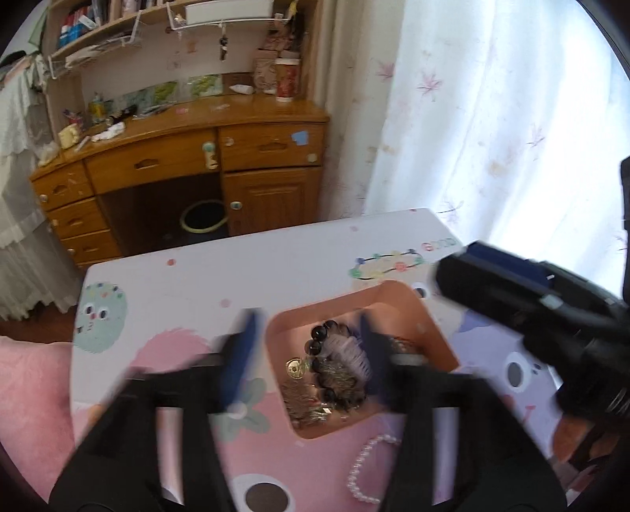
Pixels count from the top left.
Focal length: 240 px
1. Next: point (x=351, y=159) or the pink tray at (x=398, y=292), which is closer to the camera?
The pink tray at (x=398, y=292) is nearer.
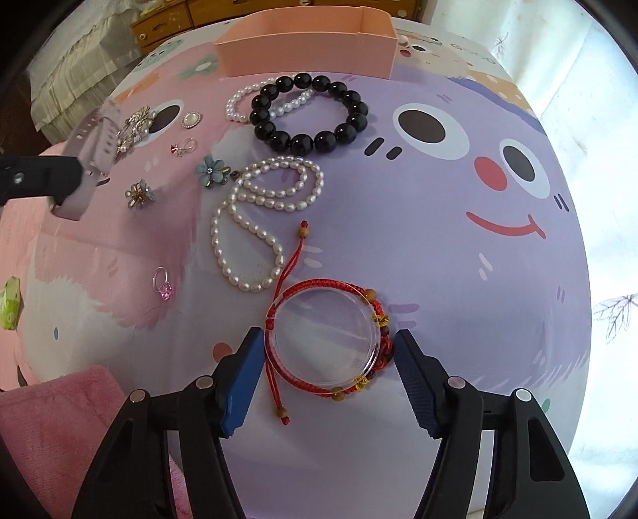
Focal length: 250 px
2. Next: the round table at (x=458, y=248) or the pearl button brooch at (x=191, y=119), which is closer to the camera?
The round table is nearer.
